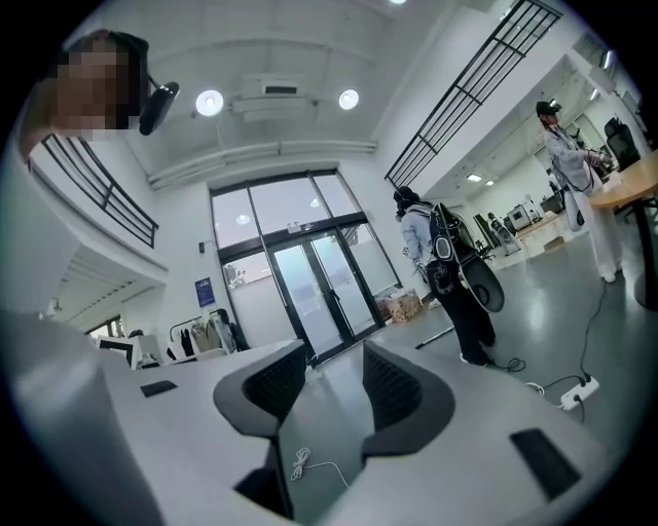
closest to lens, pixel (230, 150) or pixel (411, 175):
pixel (230, 150)
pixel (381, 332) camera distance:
9.5 feet
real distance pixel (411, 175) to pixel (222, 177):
16.2 feet
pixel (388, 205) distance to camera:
13.5 feet
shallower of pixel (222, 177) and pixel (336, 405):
pixel (336, 405)
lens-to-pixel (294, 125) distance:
11.5 feet
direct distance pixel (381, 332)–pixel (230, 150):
17.1 feet
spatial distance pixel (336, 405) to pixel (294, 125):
19.6 feet
